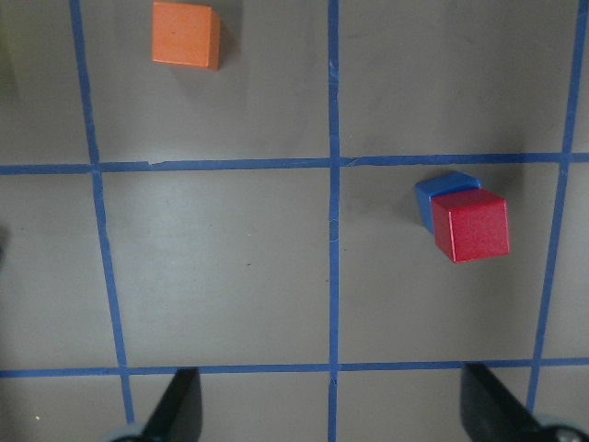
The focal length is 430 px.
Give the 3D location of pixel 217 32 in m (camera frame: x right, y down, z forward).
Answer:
(-0.072, -0.172, 0.392)

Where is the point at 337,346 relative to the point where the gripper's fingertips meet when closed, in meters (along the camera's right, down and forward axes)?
(0.035, 0.088, 0.335)

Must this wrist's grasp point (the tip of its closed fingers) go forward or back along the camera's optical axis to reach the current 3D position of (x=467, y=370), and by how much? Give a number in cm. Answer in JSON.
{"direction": "back", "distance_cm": 1.9}

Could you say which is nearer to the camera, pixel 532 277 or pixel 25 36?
pixel 25 36

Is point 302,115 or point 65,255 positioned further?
point 65,255

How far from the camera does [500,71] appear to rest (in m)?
0.418

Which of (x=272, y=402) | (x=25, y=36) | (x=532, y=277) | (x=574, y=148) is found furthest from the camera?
(x=272, y=402)

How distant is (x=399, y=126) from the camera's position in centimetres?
43.2

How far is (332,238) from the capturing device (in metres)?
0.461

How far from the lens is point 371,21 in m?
0.406

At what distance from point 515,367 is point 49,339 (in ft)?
1.787

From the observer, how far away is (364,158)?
0.440m

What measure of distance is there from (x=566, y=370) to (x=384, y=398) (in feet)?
0.716

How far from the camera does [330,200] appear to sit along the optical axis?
451mm

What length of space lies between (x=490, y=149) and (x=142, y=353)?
443mm

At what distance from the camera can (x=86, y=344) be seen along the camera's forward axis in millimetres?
493

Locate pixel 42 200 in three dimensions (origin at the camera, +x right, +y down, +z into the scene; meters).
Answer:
(-0.266, -0.022, 0.448)

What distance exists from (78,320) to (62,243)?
0.092 metres

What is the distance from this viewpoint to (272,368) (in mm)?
503

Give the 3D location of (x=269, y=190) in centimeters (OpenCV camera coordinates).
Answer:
(-2.8, -3.2, 44.7)

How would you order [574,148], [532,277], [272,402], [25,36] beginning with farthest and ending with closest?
[272,402], [532,277], [574,148], [25,36]

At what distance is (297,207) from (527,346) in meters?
0.315

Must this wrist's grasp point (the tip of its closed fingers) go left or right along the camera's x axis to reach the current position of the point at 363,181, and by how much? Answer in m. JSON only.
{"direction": "right", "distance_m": 0.058}

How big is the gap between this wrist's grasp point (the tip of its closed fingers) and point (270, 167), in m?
0.305

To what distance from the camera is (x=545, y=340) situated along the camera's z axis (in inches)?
19.48

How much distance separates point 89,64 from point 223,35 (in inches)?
5.24

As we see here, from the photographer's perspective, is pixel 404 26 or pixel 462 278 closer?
pixel 404 26
